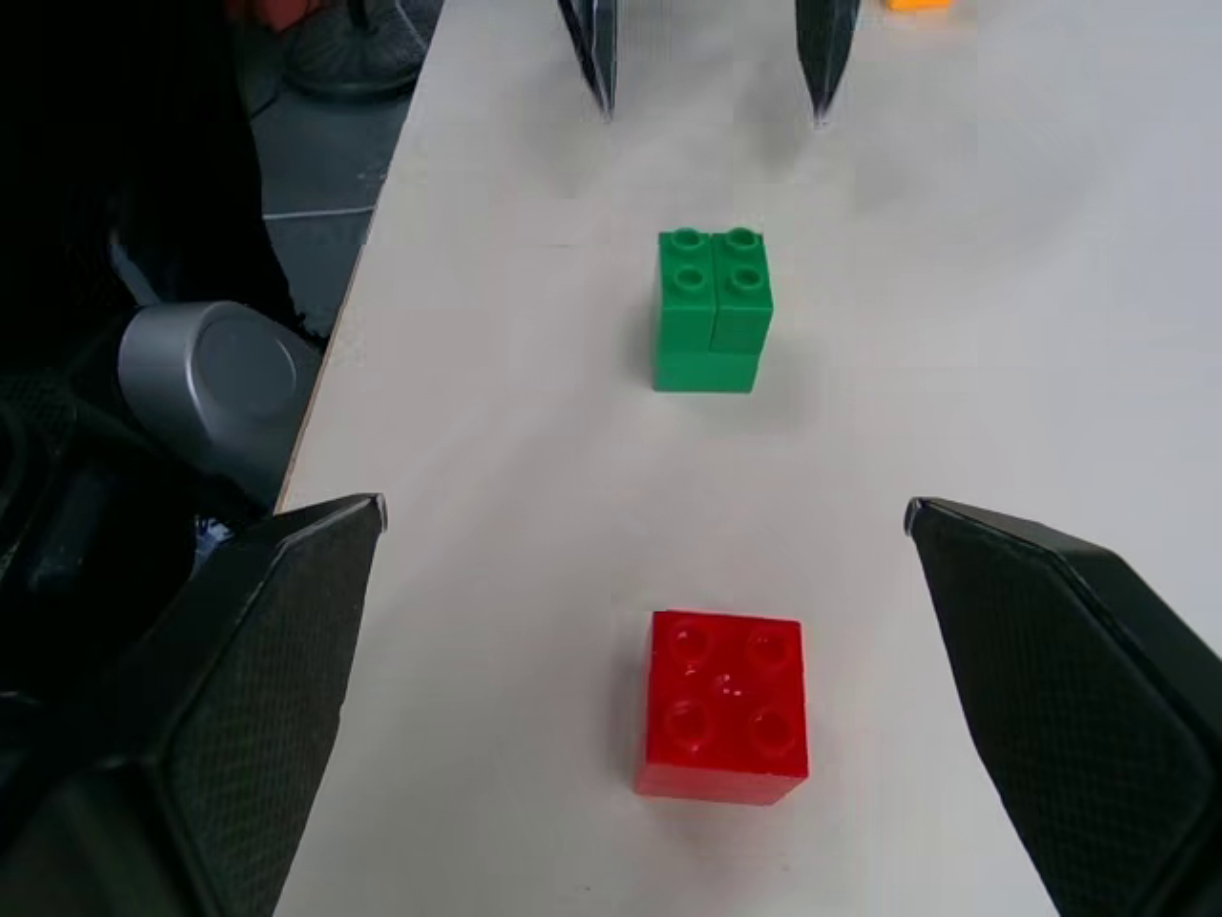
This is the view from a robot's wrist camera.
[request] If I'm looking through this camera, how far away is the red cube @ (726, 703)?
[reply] That's 15.0 cm.
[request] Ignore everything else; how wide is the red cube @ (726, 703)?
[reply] roughly 3.2 cm
